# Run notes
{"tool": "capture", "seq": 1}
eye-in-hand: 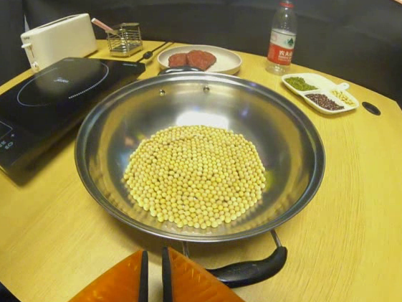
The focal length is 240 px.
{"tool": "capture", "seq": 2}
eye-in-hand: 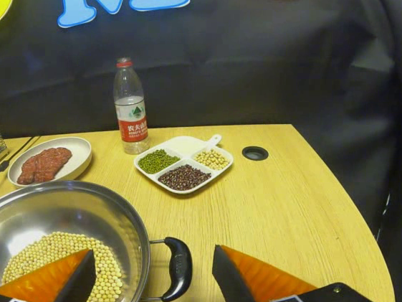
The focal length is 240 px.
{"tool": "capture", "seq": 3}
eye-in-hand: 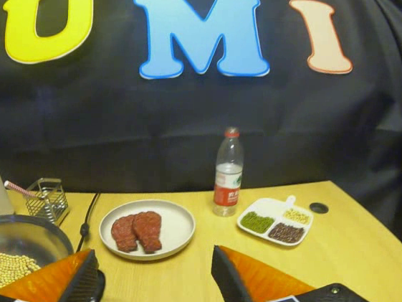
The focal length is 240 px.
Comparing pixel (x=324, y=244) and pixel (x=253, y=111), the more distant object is pixel (x=253, y=111).
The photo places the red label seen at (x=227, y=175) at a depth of 0.51 meters.
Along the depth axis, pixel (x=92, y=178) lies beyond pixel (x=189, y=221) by 0.13 meters.
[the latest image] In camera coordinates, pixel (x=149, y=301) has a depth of 0.29 meters.
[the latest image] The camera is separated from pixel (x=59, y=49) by 0.49 meters.
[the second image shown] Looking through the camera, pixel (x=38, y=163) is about 0.41 meters away.
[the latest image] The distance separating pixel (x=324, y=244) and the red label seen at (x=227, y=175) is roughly 0.29 meters.
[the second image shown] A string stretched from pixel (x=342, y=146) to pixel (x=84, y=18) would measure 0.81 meters.
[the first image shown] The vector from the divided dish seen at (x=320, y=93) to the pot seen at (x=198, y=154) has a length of 0.36 meters.
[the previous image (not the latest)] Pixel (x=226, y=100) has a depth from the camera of 0.57 meters.
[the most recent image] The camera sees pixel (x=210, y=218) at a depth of 0.53 meters.
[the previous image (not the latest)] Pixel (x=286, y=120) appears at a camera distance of 0.59 meters.
